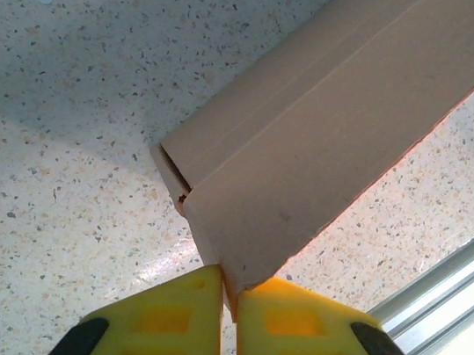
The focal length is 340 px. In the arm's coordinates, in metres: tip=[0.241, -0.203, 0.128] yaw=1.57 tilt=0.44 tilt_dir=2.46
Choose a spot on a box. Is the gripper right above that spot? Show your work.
Box: pixel (278, 155)
Going straight down, the gripper lands at: (175, 190)
Error right in the picture: about 0.017 m
Error up in the picture: about 0.034 m
Picture right, in the arm's axes = (cos(yaw), sin(yaw)) = (cos(1.57), sin(1.57)) = (0.001, 1.000)
Picture up, in the arm's axes = (-sin(yaw), cos(yaw)) = (-1.000, 0.001)
Move = error right * picture right + error up * picture up = 0.017 * (0.001, 1.000) + 0.034 * (-1.000, 0.001) = (-0.034, 0.017) m
New position = tip + move = (0.241, -0.203) + (-0.034, 0.017) = (0.207, -0.186) m
Distance to move = sqrt((-0.034)^2 + 0.017^2) = 0.038 m
Lined up (within 0.02 m)? 0.038 >= 0.02, so no
